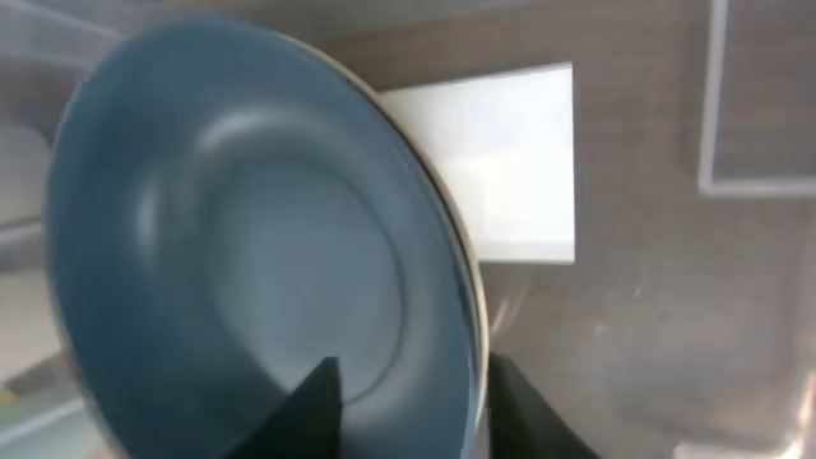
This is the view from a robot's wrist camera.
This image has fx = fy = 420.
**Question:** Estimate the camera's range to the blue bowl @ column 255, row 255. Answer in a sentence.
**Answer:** The image puts the blue bowl at a depth of 208 mm.

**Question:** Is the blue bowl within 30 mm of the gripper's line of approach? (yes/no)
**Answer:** No.

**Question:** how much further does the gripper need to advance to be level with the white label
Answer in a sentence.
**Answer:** The forward distance from the fingertips along the approach axis to the white label is 85 mm.

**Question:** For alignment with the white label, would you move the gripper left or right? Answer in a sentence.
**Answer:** The white label is positioned to the gripper's right.

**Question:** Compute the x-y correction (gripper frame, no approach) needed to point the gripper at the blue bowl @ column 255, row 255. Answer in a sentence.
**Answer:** To line the gripper up with the blue bowl @ column 255, row 255 in its own frame, it should move 75 mm left and 28 mm down.

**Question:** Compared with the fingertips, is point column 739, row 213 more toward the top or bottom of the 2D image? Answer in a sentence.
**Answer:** Point column 739, row 213 is nearer the top of the 2D image than the fingertips.

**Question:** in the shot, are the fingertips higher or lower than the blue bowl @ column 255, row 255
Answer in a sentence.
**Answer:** The fingertips are lower in the shot.

